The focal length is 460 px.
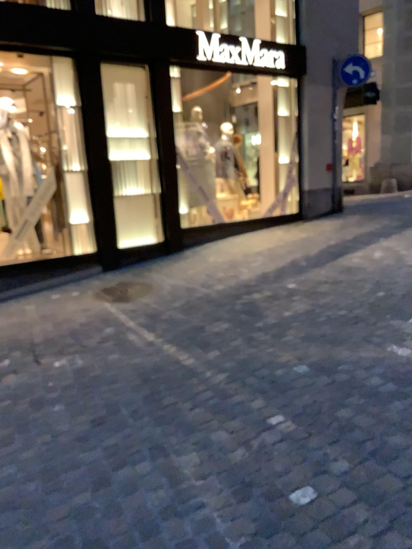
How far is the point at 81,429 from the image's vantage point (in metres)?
2.54

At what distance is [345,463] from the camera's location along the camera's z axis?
6.39ft

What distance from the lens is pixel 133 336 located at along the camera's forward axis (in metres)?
3.88

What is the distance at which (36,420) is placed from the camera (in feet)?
8.91

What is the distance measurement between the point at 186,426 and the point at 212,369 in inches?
26.7

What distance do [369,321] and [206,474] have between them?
1.89 metres

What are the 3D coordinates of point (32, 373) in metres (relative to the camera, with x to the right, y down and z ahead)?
(-1.28, 0.77, 3.42)

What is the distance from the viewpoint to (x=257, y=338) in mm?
3428

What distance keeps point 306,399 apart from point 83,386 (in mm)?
1483

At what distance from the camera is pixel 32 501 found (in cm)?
201

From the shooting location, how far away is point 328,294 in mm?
4180

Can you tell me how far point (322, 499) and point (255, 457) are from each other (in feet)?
1.27

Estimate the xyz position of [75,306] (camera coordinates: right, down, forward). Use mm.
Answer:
(-1361, 400, 4855)

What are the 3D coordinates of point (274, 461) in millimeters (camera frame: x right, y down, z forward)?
(306, 846, 2035)

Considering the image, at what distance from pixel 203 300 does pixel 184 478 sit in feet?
8.64

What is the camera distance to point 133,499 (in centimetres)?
193

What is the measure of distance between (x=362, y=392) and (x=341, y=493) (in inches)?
30.5

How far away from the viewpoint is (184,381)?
2938 millimetres
